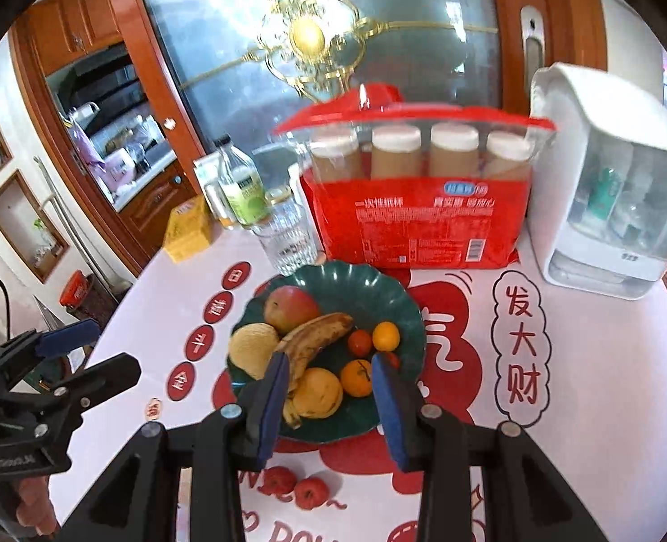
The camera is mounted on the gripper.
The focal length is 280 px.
Comparing how far pixel (391, 321) and pixel (502, 195) are from the camera, the nearer is pixel (502, 195).
Pixel (472, 313) and pixel (259, 325) are two hundred fifty-eight millimetres apart.
Taking depth into account, pixel (391, 321) and pixel (108, 292) are one thousand five hundred nineteen millimetres apart.
The distance between the lens and pixel (472, 313) is three hundred fourteen millimetres.
